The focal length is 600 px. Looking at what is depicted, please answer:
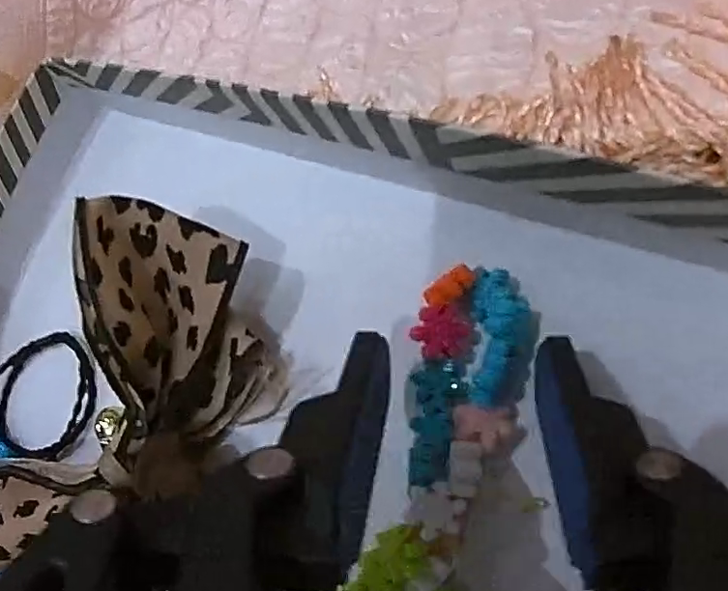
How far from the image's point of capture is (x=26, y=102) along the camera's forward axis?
0.674 ft

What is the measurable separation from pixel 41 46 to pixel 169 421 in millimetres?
192

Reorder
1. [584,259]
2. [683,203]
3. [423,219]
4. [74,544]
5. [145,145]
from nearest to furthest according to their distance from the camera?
[74,544] → [683,203] → [584,259] → [423,219] → [145,145]

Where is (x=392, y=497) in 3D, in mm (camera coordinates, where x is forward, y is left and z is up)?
(137, -5, -49)

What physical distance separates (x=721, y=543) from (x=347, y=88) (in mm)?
165

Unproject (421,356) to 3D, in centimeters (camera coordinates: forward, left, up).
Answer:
(14.3, -1.4, -1.5)

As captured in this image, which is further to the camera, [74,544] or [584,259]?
[584,259]

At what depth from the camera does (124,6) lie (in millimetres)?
244

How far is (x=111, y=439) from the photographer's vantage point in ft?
0.50

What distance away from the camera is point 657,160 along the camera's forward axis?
0.13m

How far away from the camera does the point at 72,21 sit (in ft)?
0.77

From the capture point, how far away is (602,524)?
73 millimetres

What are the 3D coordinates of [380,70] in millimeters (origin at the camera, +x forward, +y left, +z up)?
(179, -4, 71)

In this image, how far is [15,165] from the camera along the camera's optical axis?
0.21 m

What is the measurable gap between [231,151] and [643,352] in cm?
13.9

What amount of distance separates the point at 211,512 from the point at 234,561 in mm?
10

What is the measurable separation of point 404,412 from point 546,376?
43 mm

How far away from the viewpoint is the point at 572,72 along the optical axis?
15.0cm

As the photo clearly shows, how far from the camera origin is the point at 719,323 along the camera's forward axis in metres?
0.11

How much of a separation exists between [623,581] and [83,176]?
9.23 inches

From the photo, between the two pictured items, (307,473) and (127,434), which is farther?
(127,434)

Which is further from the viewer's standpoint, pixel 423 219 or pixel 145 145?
pixel 145 145

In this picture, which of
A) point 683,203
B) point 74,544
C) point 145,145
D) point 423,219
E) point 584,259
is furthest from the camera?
point 145,145
